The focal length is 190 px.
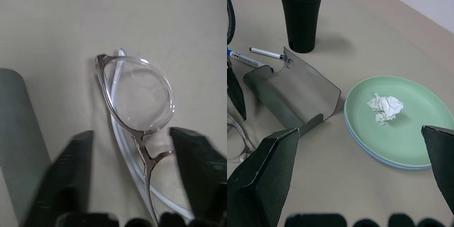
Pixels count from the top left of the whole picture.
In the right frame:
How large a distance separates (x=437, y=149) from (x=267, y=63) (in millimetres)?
373

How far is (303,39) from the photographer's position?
1.298ft

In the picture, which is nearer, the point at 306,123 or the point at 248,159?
the point at 248,159

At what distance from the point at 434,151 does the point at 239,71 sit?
0.372 metres

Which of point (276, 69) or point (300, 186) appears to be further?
point (276, 69)

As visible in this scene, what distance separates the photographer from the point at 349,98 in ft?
1.053

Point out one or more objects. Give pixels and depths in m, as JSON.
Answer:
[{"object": "light blue plate", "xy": [366, 150], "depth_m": 0.273}, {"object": "grey case", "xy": [291, 97], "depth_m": 0.328}, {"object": "black cup", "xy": [302, 24], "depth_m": 0.370}, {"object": "crumpled white tissue", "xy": [385, 106], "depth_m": 0.313}, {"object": "pale green plate", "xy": [408, 135], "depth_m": 0.316}]

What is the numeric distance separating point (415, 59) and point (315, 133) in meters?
0.340

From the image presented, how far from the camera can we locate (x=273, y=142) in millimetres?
75

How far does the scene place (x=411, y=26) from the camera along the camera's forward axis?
59.1 centimetres

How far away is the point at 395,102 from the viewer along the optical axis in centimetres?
30.7

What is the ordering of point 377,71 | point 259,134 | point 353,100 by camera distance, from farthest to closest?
point 377,71 → point 353,100 → point 259,134

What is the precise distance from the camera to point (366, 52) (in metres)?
0.461

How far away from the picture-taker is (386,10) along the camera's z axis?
2.092 ft

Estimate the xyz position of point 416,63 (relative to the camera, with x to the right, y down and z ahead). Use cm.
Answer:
(19.1, -12.6, 46.9)

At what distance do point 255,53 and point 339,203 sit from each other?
1.114ft

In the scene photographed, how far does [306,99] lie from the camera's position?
33.3 centimetres

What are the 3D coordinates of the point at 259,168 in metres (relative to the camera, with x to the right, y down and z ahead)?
(-0.028, 0.019, 0.063)
